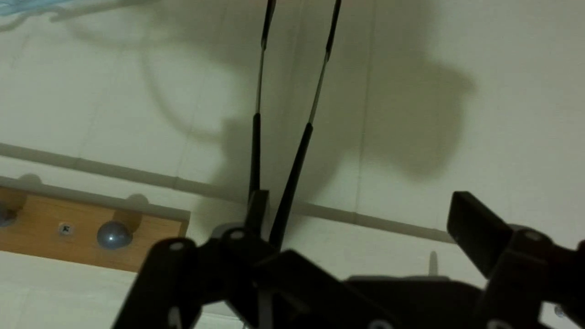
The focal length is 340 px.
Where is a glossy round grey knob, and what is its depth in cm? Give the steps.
Pixel: (114, 236)
Endpoints: (109, 221), (118, 248)
Size in pixels = √((118 - 109)² + (248 - 221)²) = 28 px
True size ≈ 1.9 cm
Depth = focal length · true size / size in pixels = 340 · 1.9 / 28 = 23.1 cm
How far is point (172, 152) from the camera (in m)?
0.307
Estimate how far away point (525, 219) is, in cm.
35.1
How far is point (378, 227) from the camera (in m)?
0.321
